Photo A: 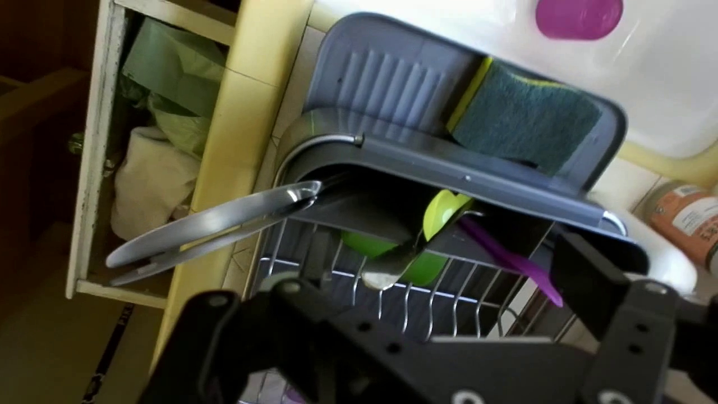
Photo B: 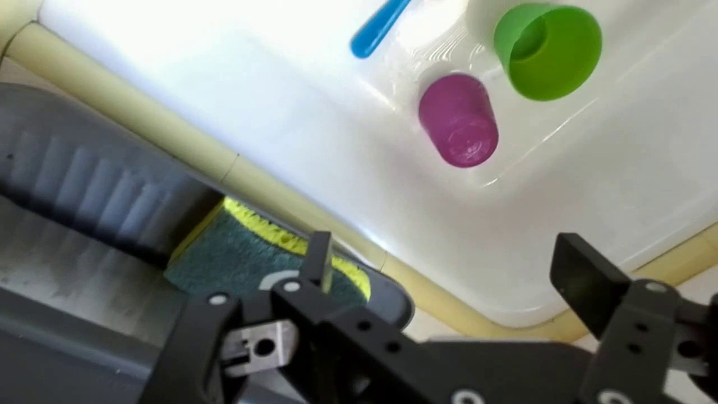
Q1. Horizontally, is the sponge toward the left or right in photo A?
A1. right

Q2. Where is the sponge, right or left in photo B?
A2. left

